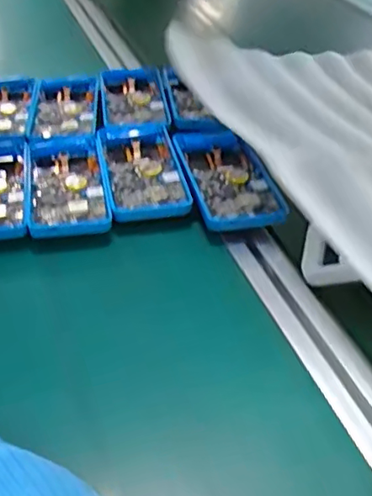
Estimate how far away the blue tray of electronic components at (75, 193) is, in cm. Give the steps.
Edges: (70, 138), (70, 237)
True size ≈ 9.1 cm
Apparent size = 237 − 138 = 99 px
Focal length ≈ 560 px
Distance from the camera = focal length × true size / apparent size = 560 × 9.1 / 99 = 51.5 cm
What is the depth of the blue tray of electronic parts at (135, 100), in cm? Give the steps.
Edges: (102, 101), (166, 101)
True size ≈ 7.3 cm
Apparent size = 166 − 102 = 64 px
Distance from the camera = focal length × true size / apparent size = 560 × 7.3 / 64 = 63.9 cm
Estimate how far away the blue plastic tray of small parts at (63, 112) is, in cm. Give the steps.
Edges: (35, 108), (97, 108)
True size ≈ 7.0 cm
Apparent size = 97 − 35 = 62 px
Distance from the camera = focal length × true size / apparent size = 560 × 7.0 / 62 = 63.2 cm
